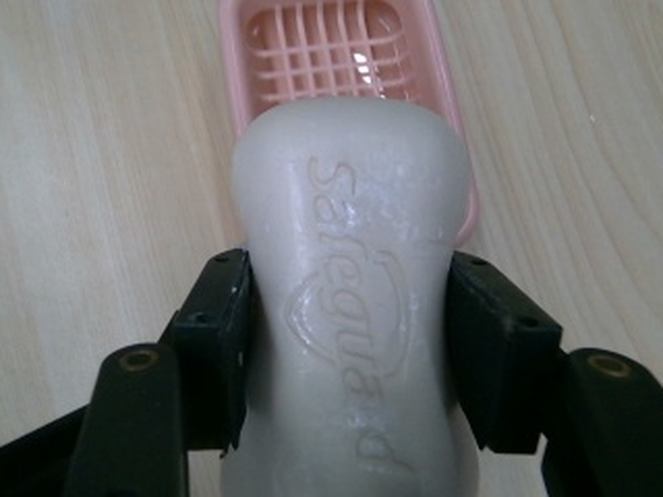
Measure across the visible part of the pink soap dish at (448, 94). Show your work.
Physical span ≈ 8.2 cm
Edge pixels: (226, 68), (446, 68)
Span in pixels = 446 − 226 = 220 px
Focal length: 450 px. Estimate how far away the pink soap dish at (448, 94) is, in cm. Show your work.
Depth = focal length × physical span ÷ span in pixels = 450 × 8.2 ÷ 220 = 16.8 cm
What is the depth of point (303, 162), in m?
0.072
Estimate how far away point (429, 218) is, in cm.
7.1
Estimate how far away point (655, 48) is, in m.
0.214
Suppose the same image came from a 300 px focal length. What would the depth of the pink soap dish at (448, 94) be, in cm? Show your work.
Depth = focal length × physical span ÷ span in pixels = 300 × 8.2 ÷ 220 = 11.2 cm
